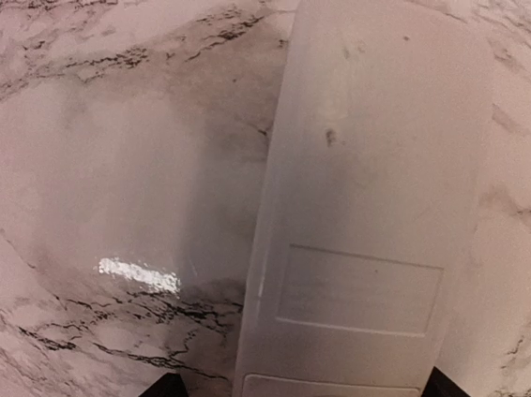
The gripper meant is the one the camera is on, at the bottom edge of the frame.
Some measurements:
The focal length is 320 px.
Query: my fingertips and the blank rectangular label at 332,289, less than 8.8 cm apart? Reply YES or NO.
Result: YES
